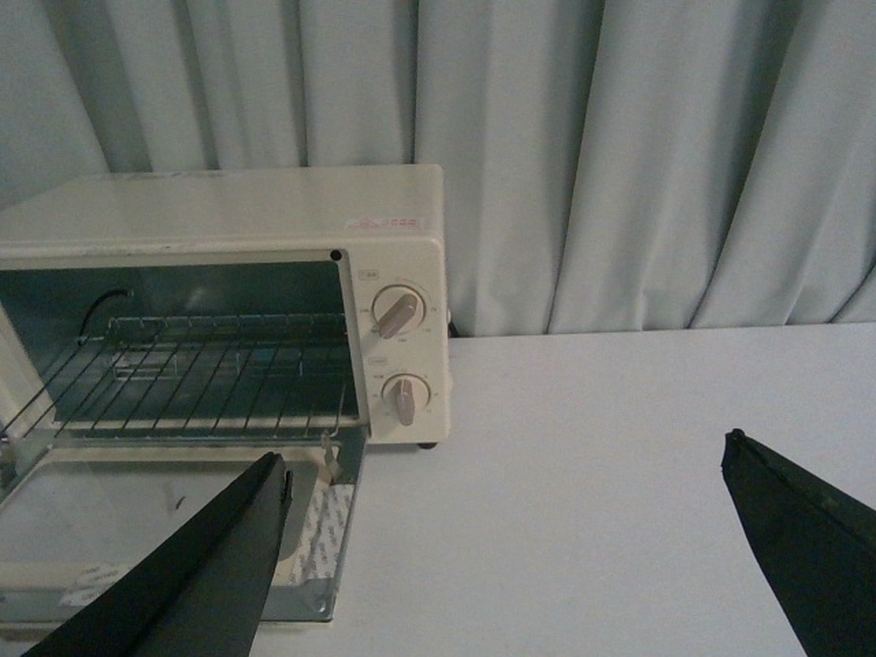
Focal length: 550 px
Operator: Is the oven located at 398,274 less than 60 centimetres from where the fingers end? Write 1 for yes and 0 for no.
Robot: 1
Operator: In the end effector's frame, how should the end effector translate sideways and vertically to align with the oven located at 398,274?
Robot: 3.5 centimetres left, 7.8 centimetres down
